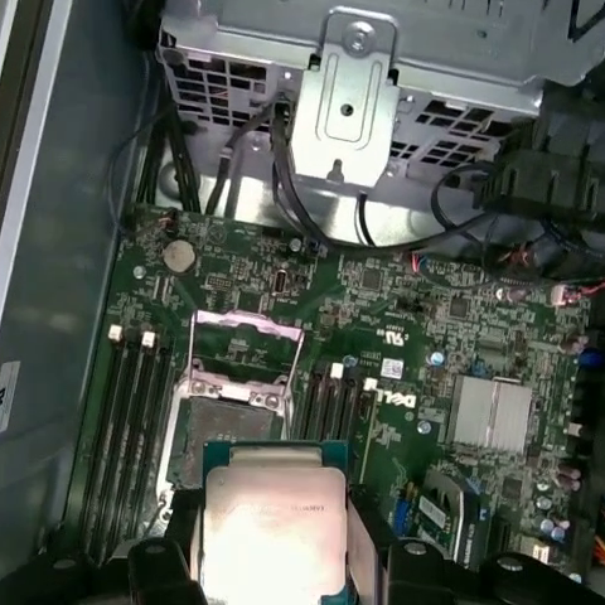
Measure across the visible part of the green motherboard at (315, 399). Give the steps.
Physical size ≈ 30.2 cm
Endpoints: (91, 381), (567, 421)
Size in pixels = √((567 - 91)² + (421 - 381)²) = 478 px
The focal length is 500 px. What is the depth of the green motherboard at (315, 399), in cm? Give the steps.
Depth = focal length × physical size / size in pixels = 500 × 30.2 / 478 = 31.6 cm
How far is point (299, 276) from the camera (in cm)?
31.9
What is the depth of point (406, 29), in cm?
24.5
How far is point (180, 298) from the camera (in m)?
0.32
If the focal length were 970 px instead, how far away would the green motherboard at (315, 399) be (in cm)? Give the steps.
Depth = focal length × physical size / size in pixels = 970 × 30.2 / 478 = 61.3 cm
